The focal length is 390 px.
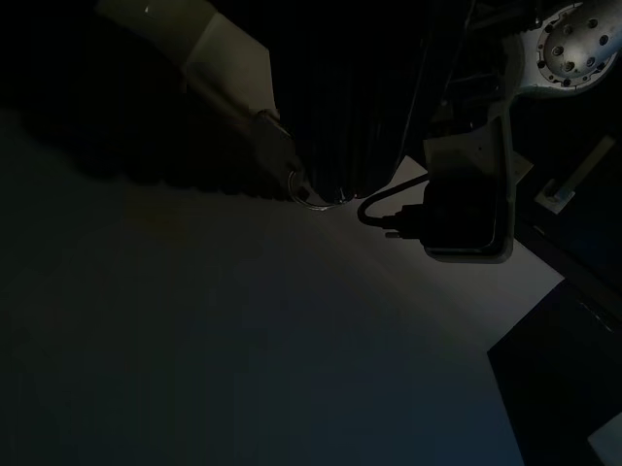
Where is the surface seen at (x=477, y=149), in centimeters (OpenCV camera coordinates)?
(10.0, -5.4, 23.1)

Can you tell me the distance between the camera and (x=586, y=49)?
259 mm

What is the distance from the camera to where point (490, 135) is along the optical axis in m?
0.226

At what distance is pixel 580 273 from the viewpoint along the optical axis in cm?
91.6

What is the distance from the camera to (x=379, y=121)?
2.97 inches

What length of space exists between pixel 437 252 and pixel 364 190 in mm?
162

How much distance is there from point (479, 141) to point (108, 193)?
0.927ft

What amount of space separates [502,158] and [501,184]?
0.016 meters

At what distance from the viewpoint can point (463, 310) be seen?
922 millimetres

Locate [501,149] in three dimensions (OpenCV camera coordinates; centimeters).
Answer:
(11.2, -5.3, 22.7)

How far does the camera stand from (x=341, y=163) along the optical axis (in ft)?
0.286

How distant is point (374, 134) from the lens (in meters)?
0.078

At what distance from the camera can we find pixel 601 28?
0.833 feet

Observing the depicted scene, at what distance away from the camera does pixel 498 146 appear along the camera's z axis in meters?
0.227

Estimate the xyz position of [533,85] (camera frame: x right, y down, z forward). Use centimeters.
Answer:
(15.6, -10.8, 27.0)
